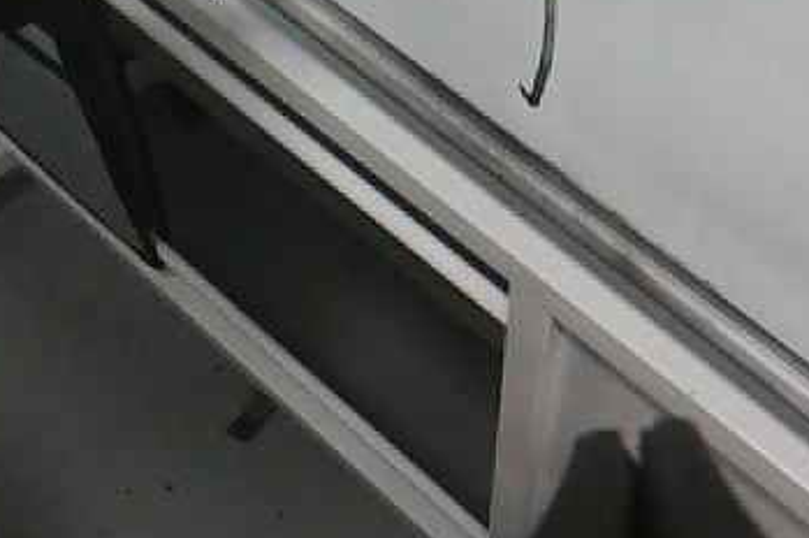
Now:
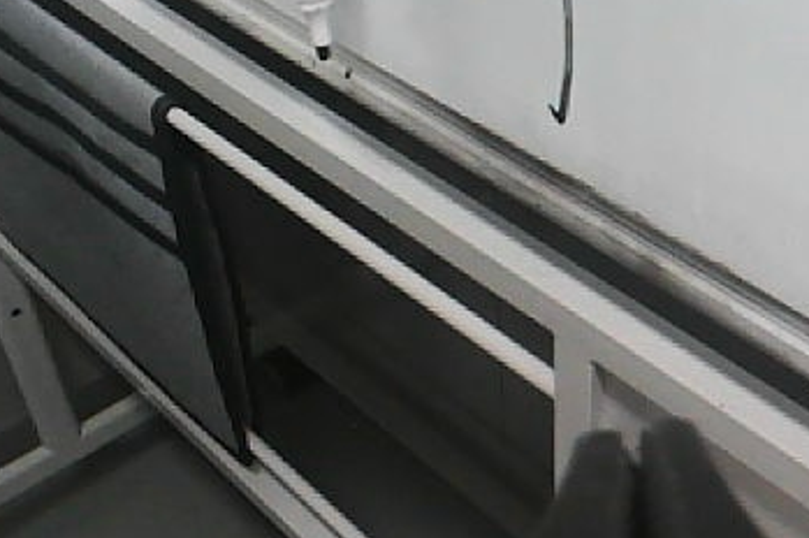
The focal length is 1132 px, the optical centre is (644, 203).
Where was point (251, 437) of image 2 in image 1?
[161, 246]
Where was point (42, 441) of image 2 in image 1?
out of view
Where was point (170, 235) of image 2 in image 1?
[54, 59]
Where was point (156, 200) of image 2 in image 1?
[37, 24]
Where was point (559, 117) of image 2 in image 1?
[531, 99]
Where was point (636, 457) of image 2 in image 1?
on the gripper
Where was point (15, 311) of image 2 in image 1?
out of view
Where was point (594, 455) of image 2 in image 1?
on the gripper
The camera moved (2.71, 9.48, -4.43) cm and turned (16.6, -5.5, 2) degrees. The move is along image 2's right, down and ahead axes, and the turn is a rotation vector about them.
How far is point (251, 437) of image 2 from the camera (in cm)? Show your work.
Match in image 1: (161, 246)
Lens distortion: small
With the camera's turn undone = (161, 246) rotated by (-16.6, 5.5, -2) degrees = (270, 596)
Shift in y = 596 − 437 = 159 px
Pixels from centre = 596 − 203 = 393 px
Depth = (focal length × move down − pixels from centre × move ahead) / shift = (1132 × 9.48 − 393 × (-4.43)) / 159 = (10731.36 − (-1740.99)) / 159 = 12472.35 / 159 = 78.4 cm
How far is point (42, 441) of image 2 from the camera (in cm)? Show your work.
Match in image 1: out of view, so can't triangulate
Estimated depth ≈ 125.9 cm
